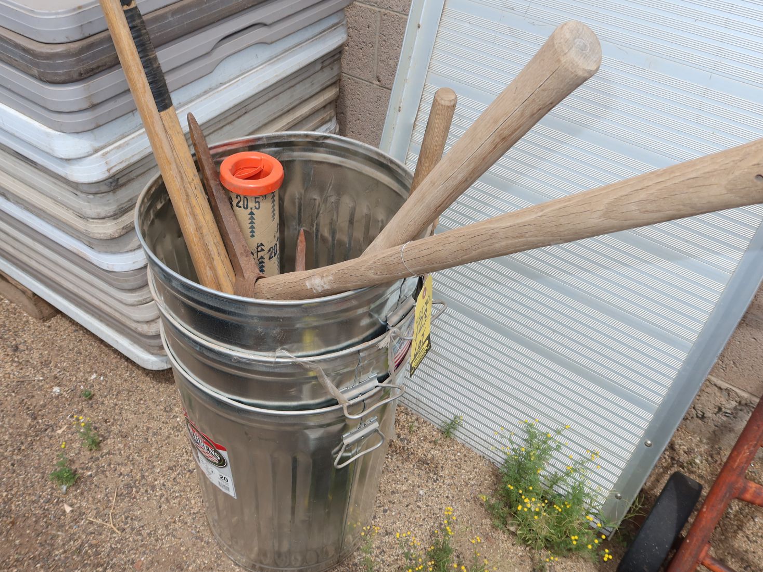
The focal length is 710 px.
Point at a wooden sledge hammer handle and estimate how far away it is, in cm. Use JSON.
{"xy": [498, 129], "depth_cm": 76.3}
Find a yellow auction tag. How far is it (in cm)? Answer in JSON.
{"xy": [421, 327], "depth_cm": 109.2}
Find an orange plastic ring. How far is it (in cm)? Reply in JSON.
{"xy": [251, 173], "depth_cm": 112.5}
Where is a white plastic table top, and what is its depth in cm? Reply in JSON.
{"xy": [42, 290], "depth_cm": 168.6}
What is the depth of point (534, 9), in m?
1.166
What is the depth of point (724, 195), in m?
0.629
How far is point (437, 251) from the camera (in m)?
0.786
